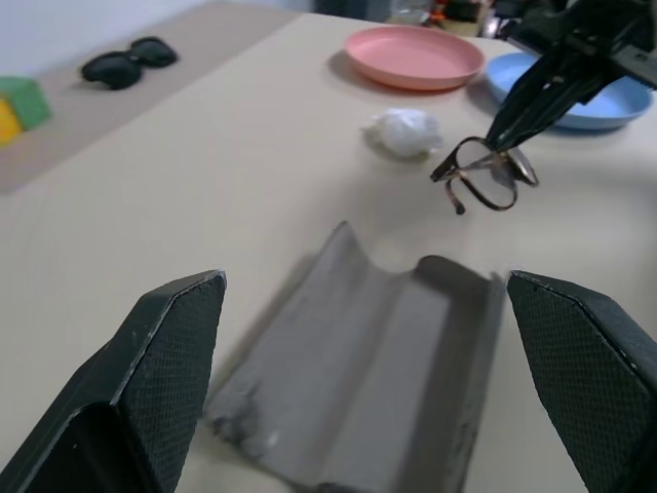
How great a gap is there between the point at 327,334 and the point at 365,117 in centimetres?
28.6

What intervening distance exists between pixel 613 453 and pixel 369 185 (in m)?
0.304

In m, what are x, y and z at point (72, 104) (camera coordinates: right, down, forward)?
(-0.288, -0.165, 0.453)

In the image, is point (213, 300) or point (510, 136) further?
point (510, 136)

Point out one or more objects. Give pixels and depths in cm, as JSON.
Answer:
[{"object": "crumpled white wad", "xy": [408, 133], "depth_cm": 37.2}]

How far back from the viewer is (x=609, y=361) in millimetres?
65

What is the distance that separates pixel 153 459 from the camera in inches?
2.48

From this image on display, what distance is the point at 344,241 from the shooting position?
282 mm

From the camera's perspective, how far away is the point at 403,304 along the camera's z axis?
0.261m

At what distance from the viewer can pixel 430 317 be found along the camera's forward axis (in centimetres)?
25.4

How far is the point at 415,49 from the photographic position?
593 millimetres

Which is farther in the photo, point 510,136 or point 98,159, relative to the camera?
point 98,159

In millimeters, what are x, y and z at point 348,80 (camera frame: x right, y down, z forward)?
(29, -217, 517)

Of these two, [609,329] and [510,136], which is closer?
[609,329]

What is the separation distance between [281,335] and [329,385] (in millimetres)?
39

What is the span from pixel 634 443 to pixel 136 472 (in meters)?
0.075

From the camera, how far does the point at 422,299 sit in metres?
0.264

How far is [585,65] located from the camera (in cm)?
24.4
